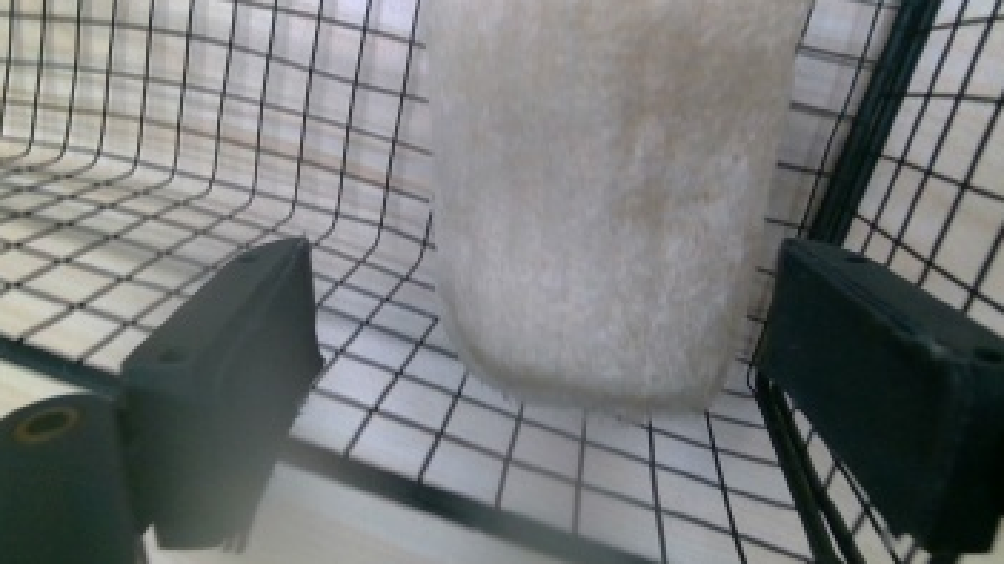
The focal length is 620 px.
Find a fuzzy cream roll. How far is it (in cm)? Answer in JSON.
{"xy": [610, 55], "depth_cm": 8.8}
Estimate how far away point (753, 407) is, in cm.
16.2
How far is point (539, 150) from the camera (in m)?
0.10
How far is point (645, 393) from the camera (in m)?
0.11
